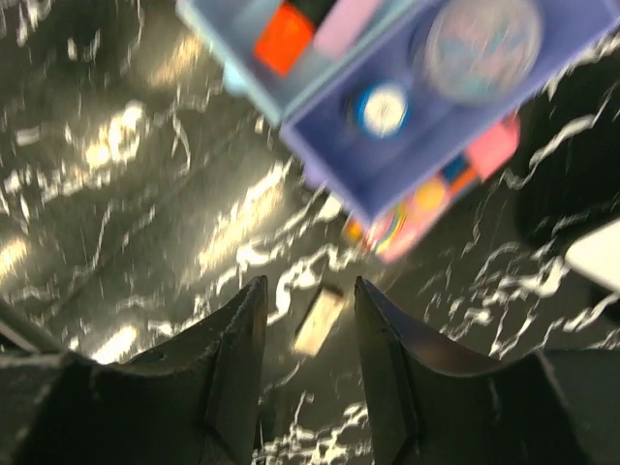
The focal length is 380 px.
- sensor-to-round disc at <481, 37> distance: 21.7 centimetres.
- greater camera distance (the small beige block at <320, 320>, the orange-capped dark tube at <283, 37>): The small beige block.
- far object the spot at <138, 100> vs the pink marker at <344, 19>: The spot at <138, 100>.
